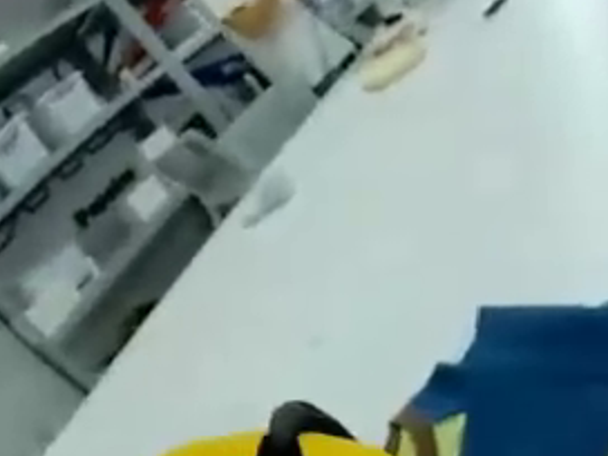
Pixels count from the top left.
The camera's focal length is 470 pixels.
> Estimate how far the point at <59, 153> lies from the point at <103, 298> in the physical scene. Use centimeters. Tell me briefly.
distance from the point at <103, 298> to the point at <59, 153> is roughly 88.1 centimeters
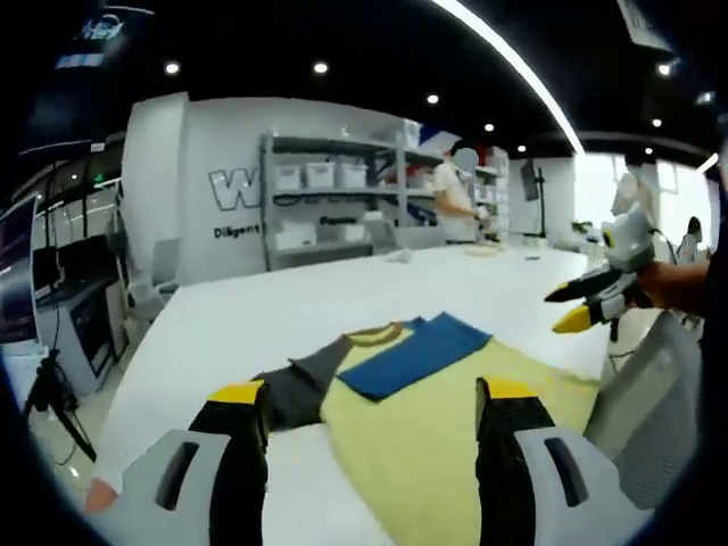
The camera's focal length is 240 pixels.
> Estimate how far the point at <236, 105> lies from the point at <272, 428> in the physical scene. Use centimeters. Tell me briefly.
distance from the point at <272, 428> to the point at <236, 105> is roughly 312.1 centimeters
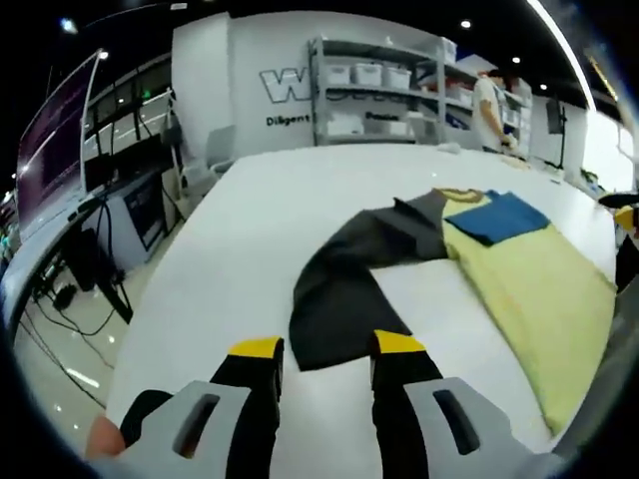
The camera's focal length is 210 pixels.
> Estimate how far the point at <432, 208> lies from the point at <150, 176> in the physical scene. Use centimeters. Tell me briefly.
distance from the point at <150, 176> to the point at <432, 208> is roughly 223.1 centimeters
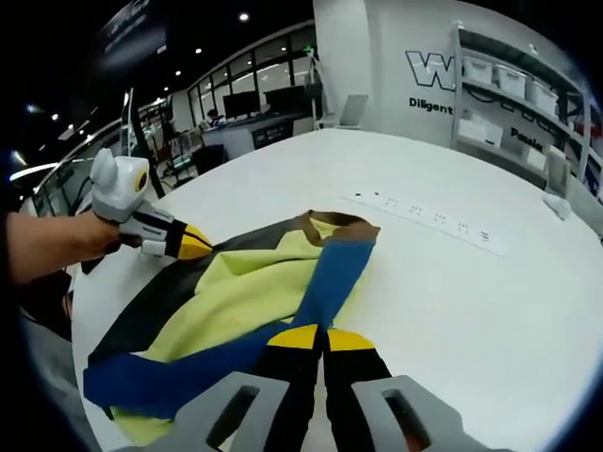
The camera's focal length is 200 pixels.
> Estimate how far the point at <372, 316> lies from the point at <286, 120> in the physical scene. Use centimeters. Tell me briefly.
distance from the point at <286, 120> to the point at <372, 316> is roughly 234.4 centimeters
